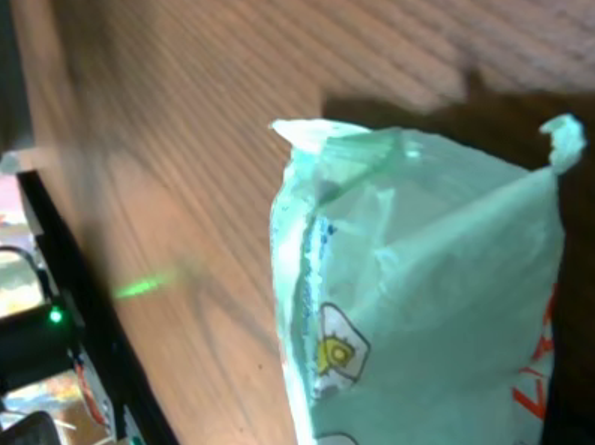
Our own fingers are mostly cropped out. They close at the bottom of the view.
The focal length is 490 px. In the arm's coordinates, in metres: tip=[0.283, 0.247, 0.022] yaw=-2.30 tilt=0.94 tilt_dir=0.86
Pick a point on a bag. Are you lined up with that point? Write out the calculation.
Bag: pixel (417, 226)
Spot straight below the gripper: (408, 367)
Gap right in the image ~ 0.020 m
Gap up in the image ~ 0.048 m
Image right, in the arm's axes = (cos(yaw), sin(yaw)) = (cos(-2.30), sin(-2.30)) = (-0.666, -0.746)
Image up, in the arm's axes = (-sin(yaw), cos(yaw)) = (0.746, -0.666)
Move = gap right * image right + gap up * image up = 0.020 * (-0.666, -0.746) + 0.048 * (0.746, -0.666) = (0.022, -0.047) m
Goal = tip + move = (0.283, 0.247) + (0.022, -0.047) = (0.305, 0.200) m
Distance to move = sqrt(0.022**2 + (-0.047)**2) = 0.052 m
Lined up (within 0.02 m)? 0.052 >= 0.02, so no
